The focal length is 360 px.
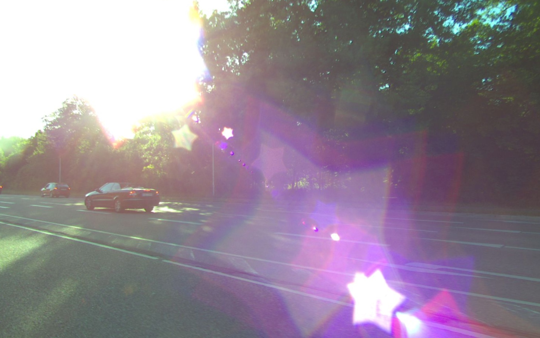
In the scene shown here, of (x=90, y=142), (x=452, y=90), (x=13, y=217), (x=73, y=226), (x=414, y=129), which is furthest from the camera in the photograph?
(x=90, y=142)

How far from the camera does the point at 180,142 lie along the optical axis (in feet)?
112

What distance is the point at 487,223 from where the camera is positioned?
12436 mm

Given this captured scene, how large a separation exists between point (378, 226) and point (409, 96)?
21.2ft

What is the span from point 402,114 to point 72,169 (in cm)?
5475

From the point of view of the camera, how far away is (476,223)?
12.5 meters

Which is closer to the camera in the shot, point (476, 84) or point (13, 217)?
point (13, 217)

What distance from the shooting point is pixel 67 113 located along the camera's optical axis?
55072mm

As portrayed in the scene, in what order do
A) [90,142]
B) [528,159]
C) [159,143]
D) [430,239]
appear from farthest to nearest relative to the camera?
[90,142]
[159,143]
[528,159]
[430,239]

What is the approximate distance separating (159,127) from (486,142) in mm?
25313

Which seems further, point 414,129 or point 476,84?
point 476,84

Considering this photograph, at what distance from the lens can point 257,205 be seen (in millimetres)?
23017

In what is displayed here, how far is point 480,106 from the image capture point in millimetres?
20024

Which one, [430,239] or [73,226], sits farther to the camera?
[73,226]

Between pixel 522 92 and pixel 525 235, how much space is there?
10.5 m

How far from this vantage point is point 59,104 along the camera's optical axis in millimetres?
55306

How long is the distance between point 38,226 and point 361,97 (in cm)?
1323

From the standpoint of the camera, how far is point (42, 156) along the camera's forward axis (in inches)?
2195

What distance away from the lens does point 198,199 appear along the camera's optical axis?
2801 cm

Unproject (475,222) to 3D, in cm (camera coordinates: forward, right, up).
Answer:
(1274, 695, -177)

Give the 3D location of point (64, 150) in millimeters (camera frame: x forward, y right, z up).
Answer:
(52352, -30404, 2683)

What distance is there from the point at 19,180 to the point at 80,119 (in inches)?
716

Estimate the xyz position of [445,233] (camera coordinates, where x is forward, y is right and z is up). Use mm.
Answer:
(10018, 4695, -1684)
